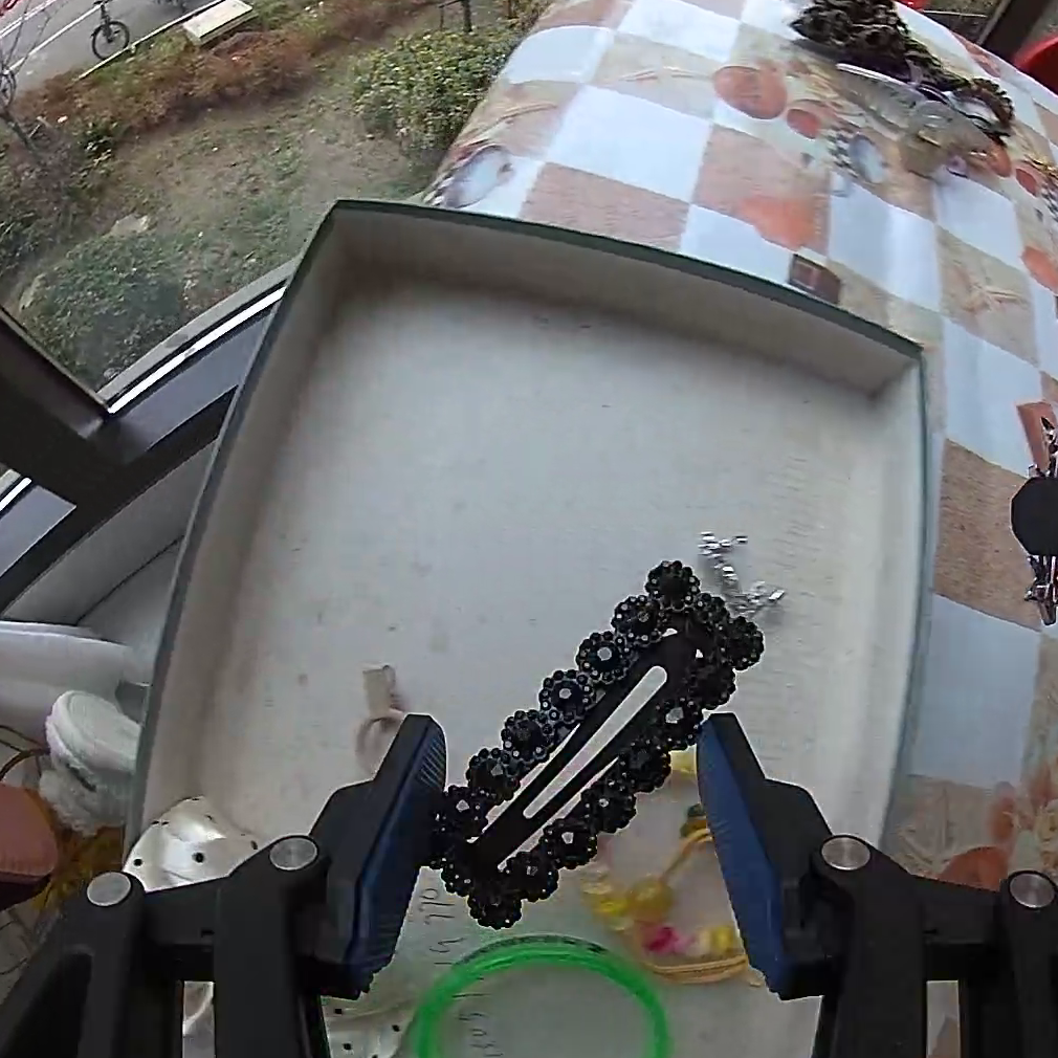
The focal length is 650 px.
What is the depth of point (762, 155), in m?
0.258
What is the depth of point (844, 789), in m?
0.192
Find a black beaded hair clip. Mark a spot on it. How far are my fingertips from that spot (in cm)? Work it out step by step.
Where the fingertips would meet: at (569, 732), depth ≈ 13.1 cm
Black beaded hair clip: at (682, 631), depth ≈ 12.7 cm
Forward = object depth - fingertip depth = 12.7 - 13.1 = -0.4 cm
Right of the fingertips ≈ 2.2 cm
Down from the fingertips ≈ -2.1 cm
Straight-line distance = sqrt(forward^2 + right^2 + down^2) = sqrt((-0.4)^2 + 2.2^2 + (-2.1)^2) = 3.1 cm
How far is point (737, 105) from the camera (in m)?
0.265
